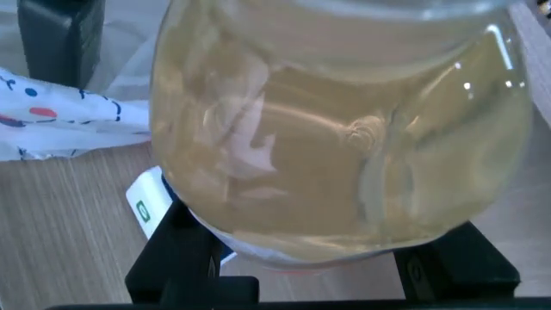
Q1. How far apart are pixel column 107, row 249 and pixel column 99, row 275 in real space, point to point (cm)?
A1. That's roughly 2.0 cm.

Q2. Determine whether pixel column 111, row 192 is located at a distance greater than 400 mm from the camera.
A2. No.

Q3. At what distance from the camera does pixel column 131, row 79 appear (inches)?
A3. Close to 11.3 in.

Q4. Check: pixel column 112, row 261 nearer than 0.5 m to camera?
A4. Yes.

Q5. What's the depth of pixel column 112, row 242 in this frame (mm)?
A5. About 226 mm from the camera.

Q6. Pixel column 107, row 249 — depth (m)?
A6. It's roughly 0.223 m from the lens.

